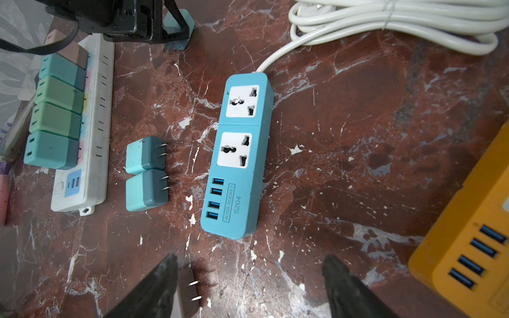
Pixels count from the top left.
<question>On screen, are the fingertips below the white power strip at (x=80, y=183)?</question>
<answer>yes</answer>
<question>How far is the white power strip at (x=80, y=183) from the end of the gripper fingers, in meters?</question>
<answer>0.293</answer>
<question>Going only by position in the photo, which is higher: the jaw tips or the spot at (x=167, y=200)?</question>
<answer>the spot at (x=167, y=200)</answer>
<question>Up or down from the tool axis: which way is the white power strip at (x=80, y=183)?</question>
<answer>down</answer>
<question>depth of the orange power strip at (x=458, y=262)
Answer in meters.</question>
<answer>0.112</answer>
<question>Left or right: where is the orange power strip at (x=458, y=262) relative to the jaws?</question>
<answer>right</answer>
